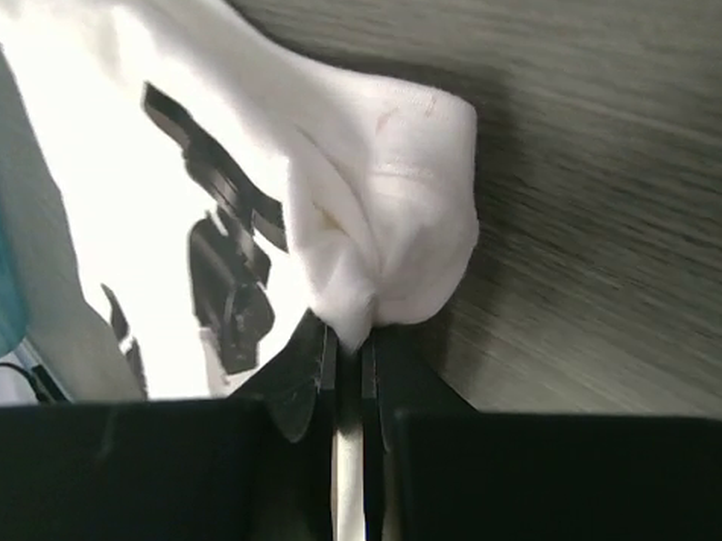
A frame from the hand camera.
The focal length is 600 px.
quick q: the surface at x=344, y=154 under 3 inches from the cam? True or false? false
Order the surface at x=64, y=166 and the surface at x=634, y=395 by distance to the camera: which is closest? the surface at x=634, y=395
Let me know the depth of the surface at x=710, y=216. 4.5 inches
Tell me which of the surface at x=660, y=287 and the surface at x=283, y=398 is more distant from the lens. the surface at x=660, y=287
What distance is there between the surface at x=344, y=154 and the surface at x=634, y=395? 3.6 inches
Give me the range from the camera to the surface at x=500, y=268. 6.1 inches
